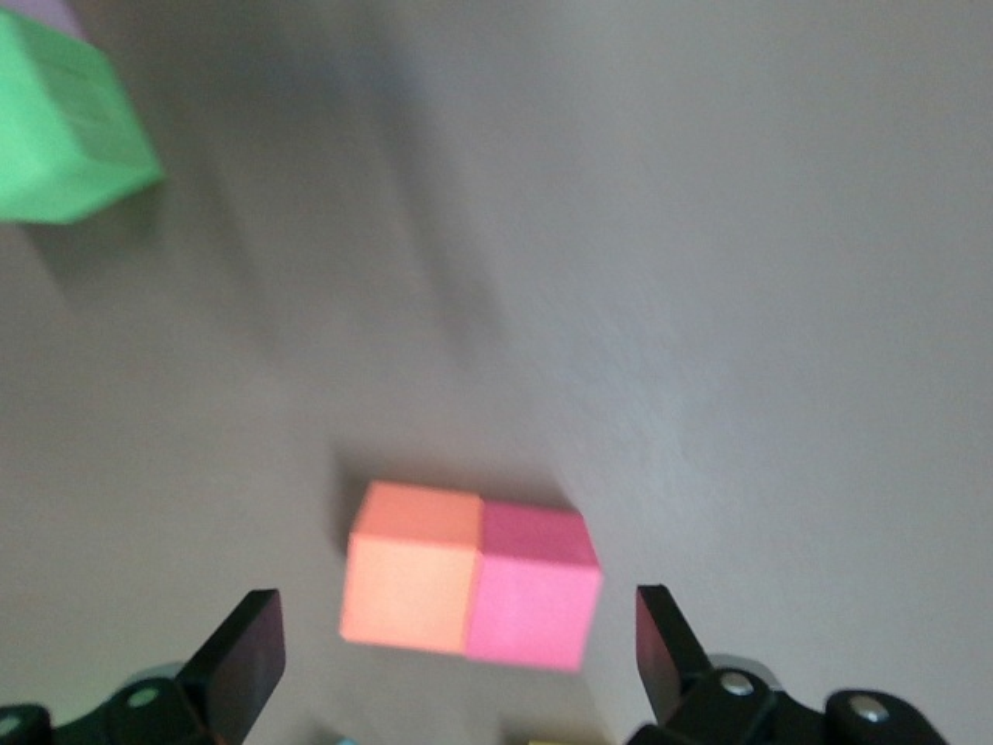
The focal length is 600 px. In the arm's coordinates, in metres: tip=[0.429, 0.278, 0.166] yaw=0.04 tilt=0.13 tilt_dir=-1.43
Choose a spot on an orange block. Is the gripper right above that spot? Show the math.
Orange block: pixel (410, 567)
Where the gripper would land: (473, 408)
Offset right in the image ≈ -0.030 m
Offset up in the image ≈ -0.062 m
Image right, in the arm's axes = (cos(yaw), sin(yaw)) = (cos(0.04), sin(0.04)) = (0.999, 0.040)
Image up, in the arm's axes = (-sin(yaw), cos(yaw)) = (-0.040, 0.999)
Move = offset right · image right + offset up · image up = -0.030 · (0.999, 0.040) + (-0.062) · (-0.040, 0.999) = (-0.027, -0.063) m
Goal = tip + move = (0.429, 0.278) + (-0.027, -0.063) = (0.402, 0.215) m
Length of the move = √((-0.027)² + (-0.063)²) = 0.069 m
Lined up (within 0.02 m)? 0.069 ≥ 0.02, so no
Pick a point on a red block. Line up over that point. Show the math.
Red block: pixel (531, 587)
Where the gripper would land: (473, 408)
Offset right in the image ≈ 0.028 m
Offset up in the image ≈ -0.075 m
Image right, in the arm's axes = (cos(yaw), sin(yaw)) = (cos(0.04), sin(0.04)) = (0.999, 0.040)
Image up, in the arm's axes = (-sin(yaw), cos(yaw)) = (-0.040, 0.999)
Move = offset right · image right + offset up · image up = 0.028 · (0.999, 0.040) + (-0.075) · (-0.040, 0.999) = (0.031, -0.074) m
Goal = tip + move = (0.429, 0.278) + (0.031, -0.074) = (0.460, 0.204) m
Length of the move = √(0.031² + (-0.074)²) = 0.080 m
Lined up before moving (within 0.02 m)? 0.080 ≥ 0.02, so no
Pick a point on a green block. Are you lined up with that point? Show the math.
Green block: pixel (65, 123)
Where the gripper would land: (473, 408)
Offset right in the image ≈ -0.162 m
Offset up in the image ≈ 0.141 m
Image right, in the arm's axes = (cos(yaw), sin(yaw)) = (cos(0.04), sin(0.04)) = (0.999, 0.040)
Image up, in the arm's axes = (-sin(yaw), cos(yaw)) = (-0.040, 0.999)
Move = offset right · image right + offset up · image up = -0.162 · (0.999, 0.040) + 0.141 · (-0.040, 0.999) = (-0.167, 0.134) m
Goal = tip + move = (0.429, 0.278) + (-0.167, 0.134) = (0.262, 0.412) m
Length of the move = √((-0.167)² + 0.134²) = 0.214 m
Lined up (within 0.02 m)? 0.214 ≥ 0.02, so no
